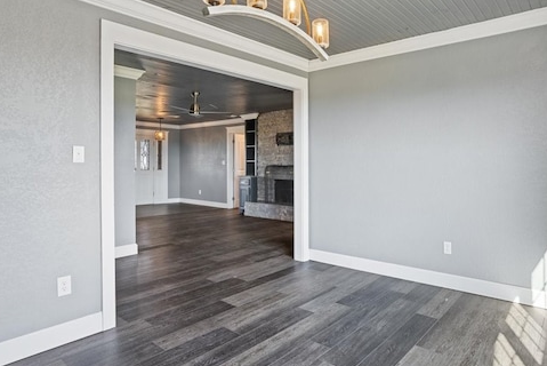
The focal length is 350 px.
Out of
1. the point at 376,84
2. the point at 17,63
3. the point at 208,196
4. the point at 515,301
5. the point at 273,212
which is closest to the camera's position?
the point at 17,63

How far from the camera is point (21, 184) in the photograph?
2.47 meters

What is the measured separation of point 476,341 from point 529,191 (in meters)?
1.45

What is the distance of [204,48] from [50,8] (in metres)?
1.24

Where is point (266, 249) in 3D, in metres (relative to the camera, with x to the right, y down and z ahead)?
(-0.09, 1.00, 5.30)

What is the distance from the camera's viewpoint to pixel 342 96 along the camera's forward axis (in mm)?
4312

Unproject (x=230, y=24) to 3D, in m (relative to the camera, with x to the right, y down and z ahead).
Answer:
(-0.41, -1.51, 3.36)

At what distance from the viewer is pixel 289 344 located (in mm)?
2503

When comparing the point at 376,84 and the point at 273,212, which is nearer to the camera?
the point at 376,84

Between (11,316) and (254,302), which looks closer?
(11,316)

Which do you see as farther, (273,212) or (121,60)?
(273,212)

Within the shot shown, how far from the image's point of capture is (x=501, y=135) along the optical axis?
314 cm

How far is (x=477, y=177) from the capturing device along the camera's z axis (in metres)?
3.30

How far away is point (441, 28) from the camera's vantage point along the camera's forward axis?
11.0 feet

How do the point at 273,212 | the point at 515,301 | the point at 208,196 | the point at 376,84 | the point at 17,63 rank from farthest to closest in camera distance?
1. the point at 208,196
2. the point at 273,212
3. the point at 376,84
4. the point at 515,301
5. the point at 17,63

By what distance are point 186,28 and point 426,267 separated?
133 inches

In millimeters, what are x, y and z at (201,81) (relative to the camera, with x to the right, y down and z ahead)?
(-1105, -1574, 5526)

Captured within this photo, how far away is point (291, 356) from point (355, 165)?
2.46 metres

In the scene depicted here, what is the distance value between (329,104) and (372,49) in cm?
84

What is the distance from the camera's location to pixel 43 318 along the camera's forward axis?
2563 mm

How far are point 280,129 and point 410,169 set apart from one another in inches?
204

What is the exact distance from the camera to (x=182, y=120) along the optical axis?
1059 cm

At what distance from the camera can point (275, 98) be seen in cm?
701
